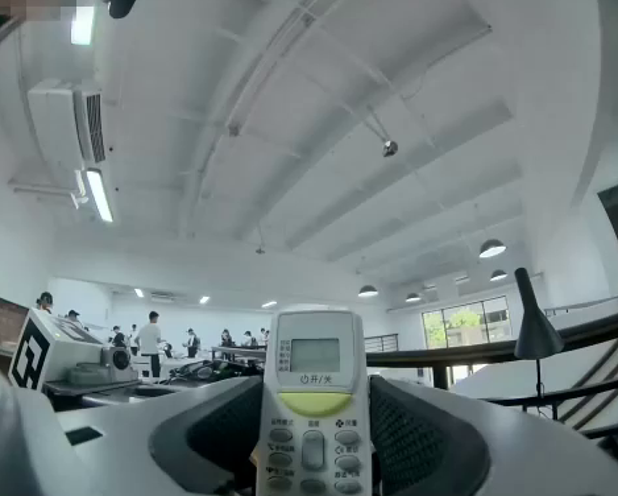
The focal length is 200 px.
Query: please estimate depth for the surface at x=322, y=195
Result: 3.67 m
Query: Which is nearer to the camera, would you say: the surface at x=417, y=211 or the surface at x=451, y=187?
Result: The surface at x=451, y=187
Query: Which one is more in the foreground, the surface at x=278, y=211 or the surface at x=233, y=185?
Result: The surface at x=233, y=185
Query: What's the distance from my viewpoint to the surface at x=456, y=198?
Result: 3.41 m
